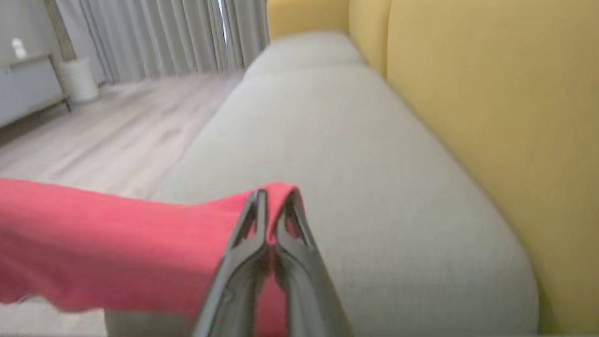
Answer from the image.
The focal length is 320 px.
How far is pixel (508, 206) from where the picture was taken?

around 0.475 m

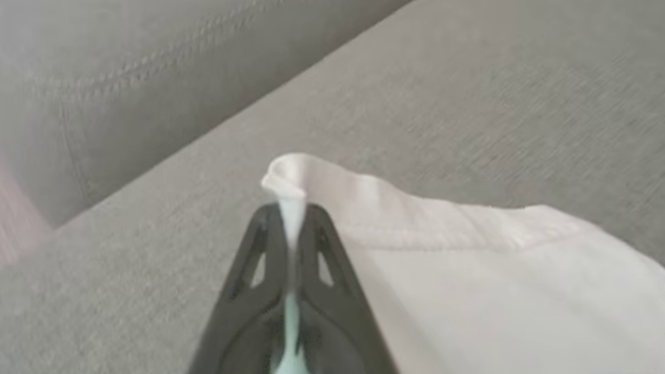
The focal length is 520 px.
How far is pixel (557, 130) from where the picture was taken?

around 0.233 m

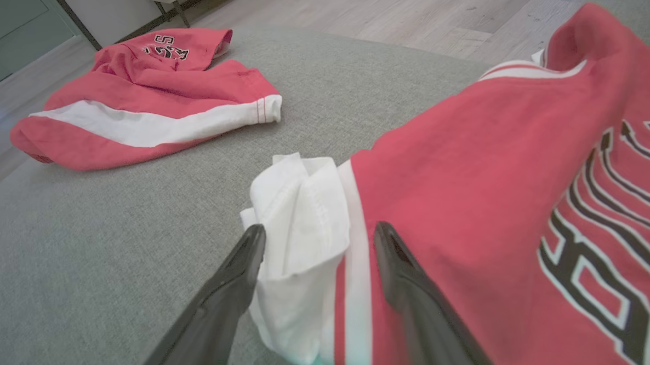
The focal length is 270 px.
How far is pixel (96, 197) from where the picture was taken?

around 0.209 m

